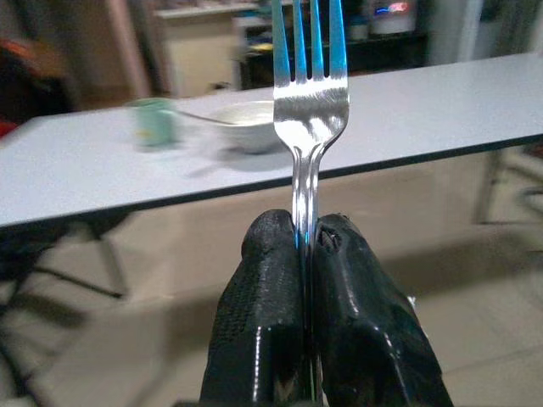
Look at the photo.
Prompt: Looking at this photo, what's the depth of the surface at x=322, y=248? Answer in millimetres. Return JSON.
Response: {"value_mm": 75}

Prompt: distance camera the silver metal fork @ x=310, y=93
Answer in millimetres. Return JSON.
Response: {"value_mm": 118}

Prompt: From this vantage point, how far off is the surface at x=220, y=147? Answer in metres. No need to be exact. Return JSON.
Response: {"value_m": 0.61}

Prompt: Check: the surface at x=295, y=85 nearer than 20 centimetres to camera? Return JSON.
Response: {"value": true}

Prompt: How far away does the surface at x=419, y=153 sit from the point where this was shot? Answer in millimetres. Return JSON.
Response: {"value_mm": 513}

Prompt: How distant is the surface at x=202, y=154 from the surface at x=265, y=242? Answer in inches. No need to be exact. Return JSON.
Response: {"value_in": 21}

